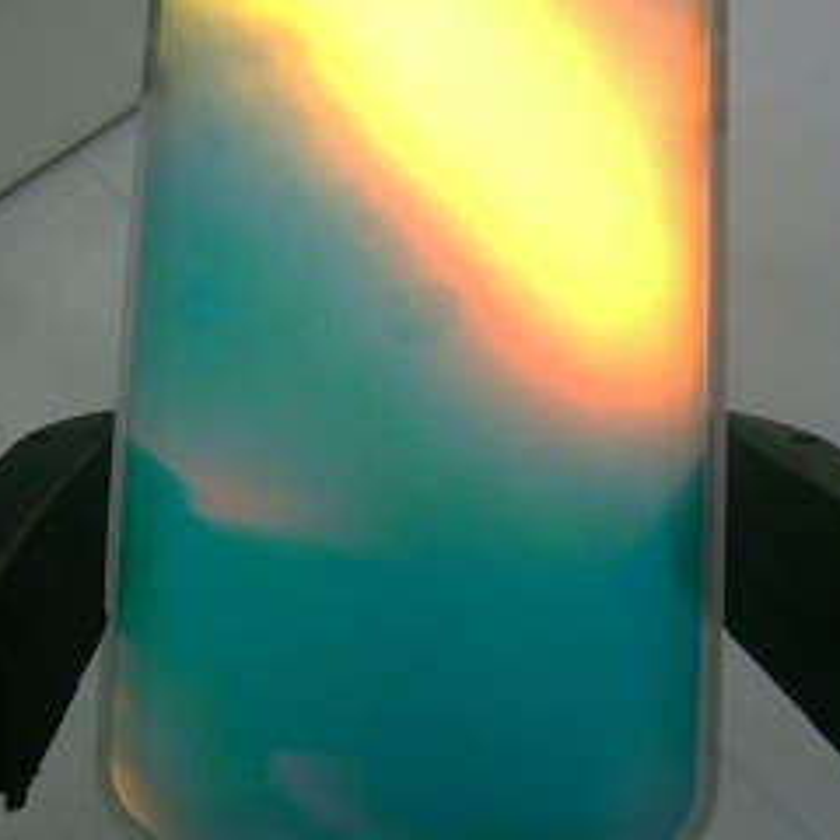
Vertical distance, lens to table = 20.6 cm
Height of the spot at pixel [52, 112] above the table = 2.6 cm
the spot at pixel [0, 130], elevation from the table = 3.2 cm
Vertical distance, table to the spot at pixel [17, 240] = 0.0 cm
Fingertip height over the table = 10.6 cm
